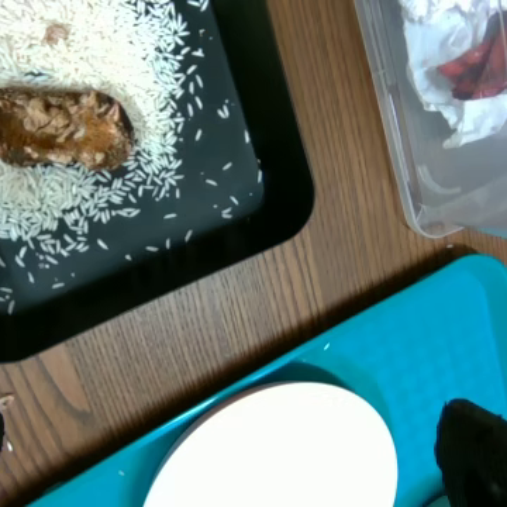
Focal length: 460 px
Operator: Report the plate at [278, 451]'s offset above or below the gripper's aim line in the tool frame.
a. down: 7.1 in
b. up: 7.1 in
Robot: a
Operator: Robot self-check: advance 3 in in gripper direction; still short of the black tray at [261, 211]?
a. No
b. Yes
Robot: b
Operator: Must the end effector translate rightward to align with the plate?
a. No
b. Yes
Robot: b
Operator: Before grasping the black tray, does the gripper need to go left?
a. Yes
b. No
Robot: b
Operator: I want to know how far the plate is from the camera.
a. 12.0 in
b. 7.5 in
c. 4.7 in
d. 19.2 in
Robot: a
